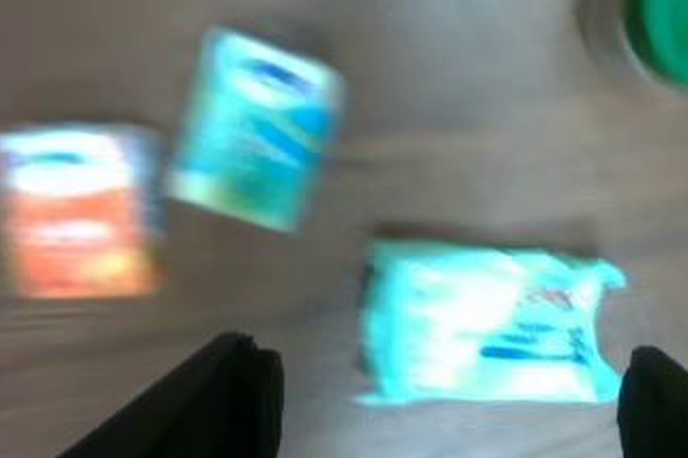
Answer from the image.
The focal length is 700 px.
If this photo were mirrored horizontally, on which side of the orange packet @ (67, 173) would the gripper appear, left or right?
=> left
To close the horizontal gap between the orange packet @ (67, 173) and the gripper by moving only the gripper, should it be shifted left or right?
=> left
